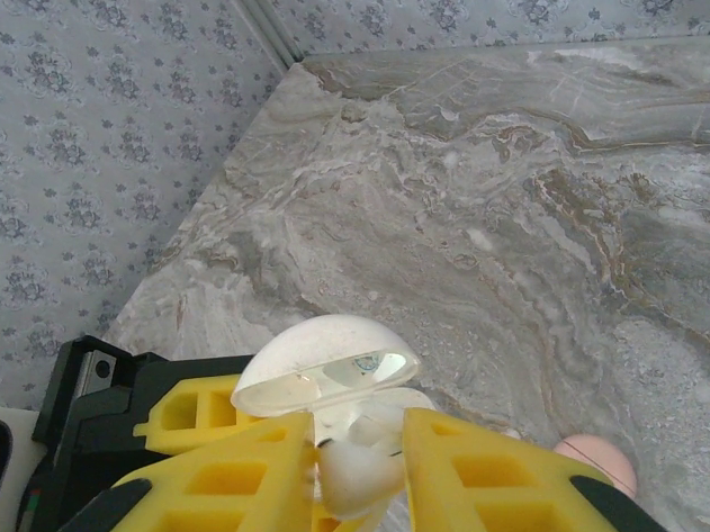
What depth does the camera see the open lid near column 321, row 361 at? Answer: Approximately 99 mm.
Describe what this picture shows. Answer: Yellow gripper fingers hold a small white object in front of an open white case on a grey marble-patterned surface, with a rounded pink object to the right and floral wallpaper behind.
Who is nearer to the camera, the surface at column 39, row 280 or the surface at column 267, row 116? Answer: That would be the surface at column 39, row 280.
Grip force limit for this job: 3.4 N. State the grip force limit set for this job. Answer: 3.4 N
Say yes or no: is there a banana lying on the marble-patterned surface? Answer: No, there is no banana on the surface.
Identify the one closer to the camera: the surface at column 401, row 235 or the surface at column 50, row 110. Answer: It's the surface at column 401, row 235.
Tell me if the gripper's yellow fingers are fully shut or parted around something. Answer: They are parted, with a small white object between their tips.
